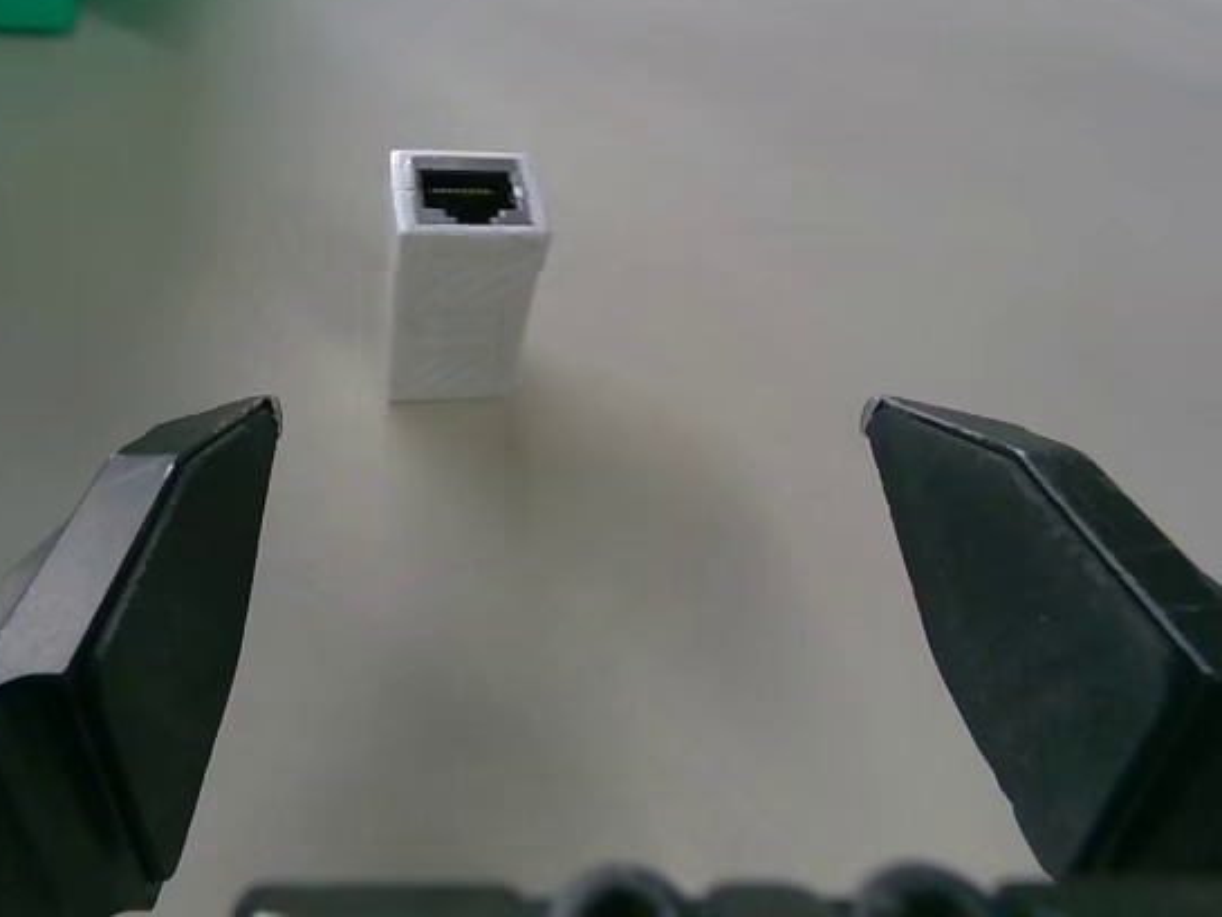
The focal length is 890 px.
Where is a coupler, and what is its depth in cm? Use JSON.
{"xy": [467, 274], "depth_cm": 11.9}
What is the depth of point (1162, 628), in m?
0.061
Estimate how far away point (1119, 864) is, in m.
0.064
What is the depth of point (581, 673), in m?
0.109
